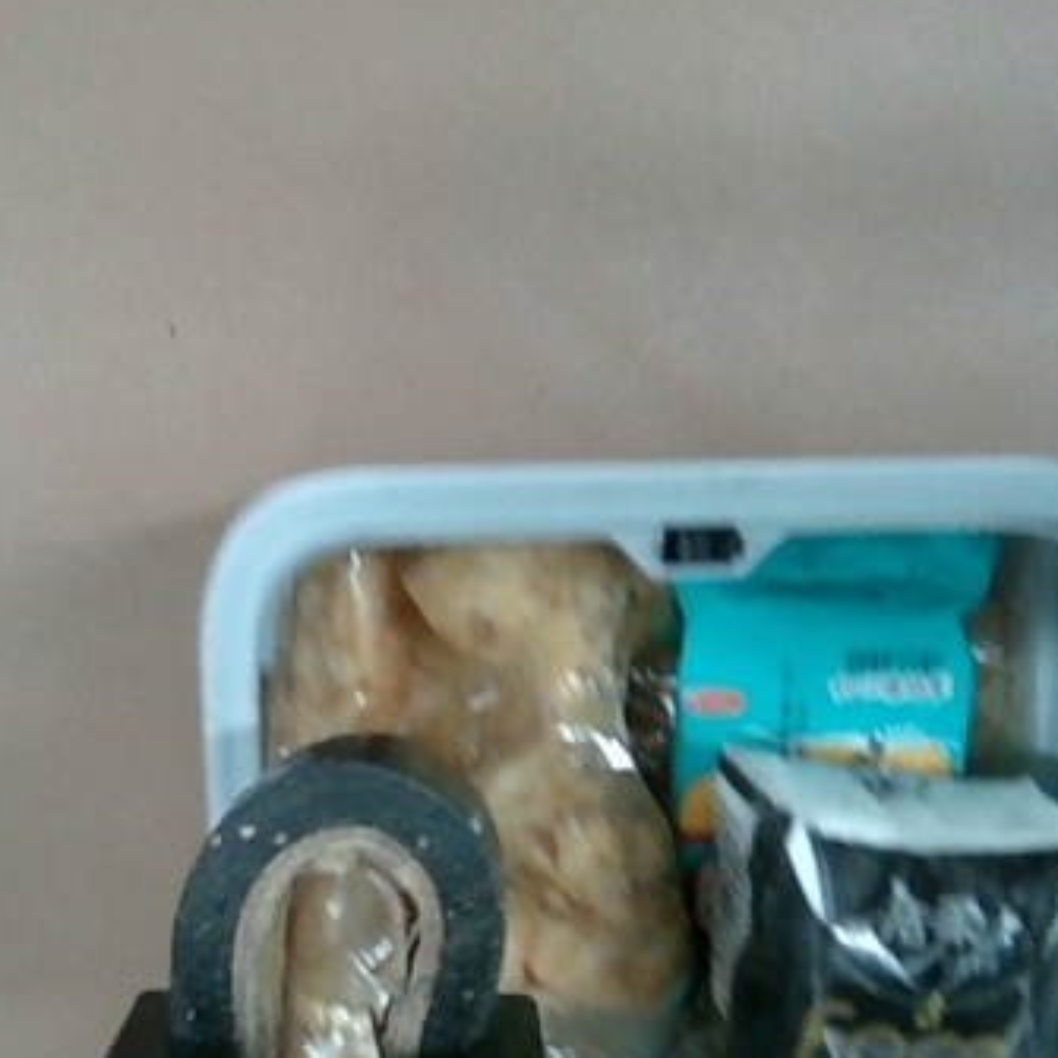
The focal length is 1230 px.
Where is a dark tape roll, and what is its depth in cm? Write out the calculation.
Position in the image: (336, 794)
Edge pixels: (173, 980), (489, 1026)
Size in the image = √((489 - 173)² + (1026 - 980)²) = 319 px
Physical size ≈ 3.8 cm
Depth = focal length · physical size / size in the image = 1230 · 3.8 / 319 = 14.7 cm
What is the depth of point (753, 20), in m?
0.281
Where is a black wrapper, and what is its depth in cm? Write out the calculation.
Position in the image: (904, 990)
Edge pixels: (714, 973), (1044, 1027)
Size in the image = √((1044 - 714)² + (1027 - 973)²) = 334 px
Physical size ≈ 5.0 cm
Depth = focal length · physical size / size in the image = 1230 · 5.0 / 334 = 18.4 cm
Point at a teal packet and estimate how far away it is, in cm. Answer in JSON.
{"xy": [825, 674], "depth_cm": 19.5}
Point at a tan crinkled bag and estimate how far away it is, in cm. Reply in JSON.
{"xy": [478, 674], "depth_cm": 19.6}
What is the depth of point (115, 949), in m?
0.308
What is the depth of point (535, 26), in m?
0.278
